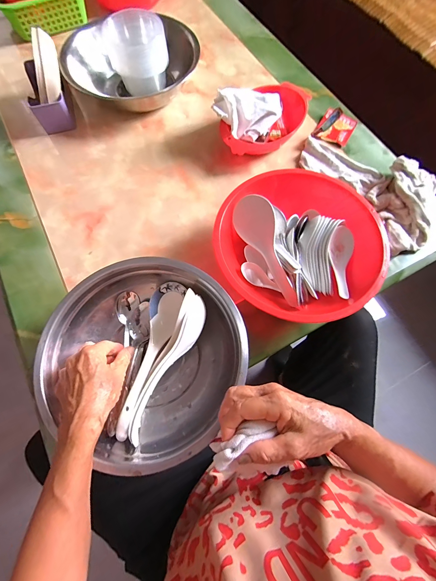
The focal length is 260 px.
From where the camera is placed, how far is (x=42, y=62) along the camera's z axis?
0.471 metres

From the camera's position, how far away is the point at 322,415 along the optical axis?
0.850 feet

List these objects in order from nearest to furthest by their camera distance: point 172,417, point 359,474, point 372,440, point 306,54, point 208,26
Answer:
1. point 372,440
2. point 359,474
3. point 172,417
4. point 208,26
5. point 306,54

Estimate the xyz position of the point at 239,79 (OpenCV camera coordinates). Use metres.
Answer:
(0.051, -0.494, 0.619)

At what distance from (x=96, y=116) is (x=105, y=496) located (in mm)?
717

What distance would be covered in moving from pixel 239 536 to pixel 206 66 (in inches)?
34.00

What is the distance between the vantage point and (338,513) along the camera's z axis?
239 millimetres

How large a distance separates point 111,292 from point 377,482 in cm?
41.8

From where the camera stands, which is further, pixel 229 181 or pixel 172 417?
pixel 229 181

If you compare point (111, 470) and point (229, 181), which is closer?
point (111, 470)

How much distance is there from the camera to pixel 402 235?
1.474ft

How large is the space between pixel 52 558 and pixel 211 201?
1.647 feet

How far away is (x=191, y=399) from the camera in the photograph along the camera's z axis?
37.4 centimetres

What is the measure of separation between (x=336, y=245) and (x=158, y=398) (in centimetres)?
36.8

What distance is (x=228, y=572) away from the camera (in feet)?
0.715

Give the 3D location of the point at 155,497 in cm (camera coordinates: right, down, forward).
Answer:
(-10.4, 34.5, 44.0)

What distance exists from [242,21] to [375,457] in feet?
3.251

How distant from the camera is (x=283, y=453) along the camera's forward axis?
243 mm

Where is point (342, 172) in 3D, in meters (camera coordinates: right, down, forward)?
(0.244, -0.231, 0.519)

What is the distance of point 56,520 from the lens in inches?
9.40

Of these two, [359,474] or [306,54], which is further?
[306,54]

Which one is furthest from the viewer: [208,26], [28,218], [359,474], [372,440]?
[208,26]

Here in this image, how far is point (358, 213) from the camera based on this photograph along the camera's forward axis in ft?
1.362
